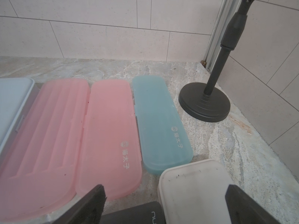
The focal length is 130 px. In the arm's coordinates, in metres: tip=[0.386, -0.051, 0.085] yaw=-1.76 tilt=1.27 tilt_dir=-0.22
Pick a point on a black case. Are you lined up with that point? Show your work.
Black case: at (134, 213)
Where the gripper would land if it went straight down: (160, 208)
Gap right in the image ≈ -0.026 m
Gap up in the image ≈ -0.005 m
Image right, in the arm's axes = (cos(yaw), sin(yaw)) = (cos(-1.76), sin(-1.76)) = (-0.188, -0.982)
Image up, in the arm's axes = (-sin(yaw), cos(yaw)) = (0.982, -0.188)
Move = gap right × image right + gap up × image up = -0.026 × (-0.188, -0.982) + (-0.005) × (0.982, -0.188) = (0.000, 0.026) m
New position = tip + move = (0.386, -0.051) + (0.000, 0.026) = (0.386, -0.025) m
Length of the move = √(0.000² + 0.026²) = 0.026 m
Lined up (within 0.02 m)? 0.026 ≥ 0.02, so no
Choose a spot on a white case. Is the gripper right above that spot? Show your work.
White case: at (192, 190)
Where the gripper would land if it went straight down: (160, 208)
Gap right in the image ≈ 0.040 m
Gap up in the image ≈ 0.021 m
Image right, in the arm's axes = (cos(yaw), sin(yaw)) = (cos(-1.76), sin(-1.76)) = (-0.188, -0.982)
Image up, in the arm's axes = (-sin(yaw), cos(yaw)) = (0.982, -0.188)
Move = gap right × image right + gap up × image up = 0.040 × (-0.188, -0.982) + 0.021 × (0.982, -0.188) = (0.013, -0.043) m
New position = tip + move = (0.386, -0.051) + (0.013, -0.043) = (0.399, -0.094) m
Length of the move = √(0.013² + (-0.043)²) = 0.045 m
Lined up (within 0.02 m)? 0.045 ≥ 0.02, so no
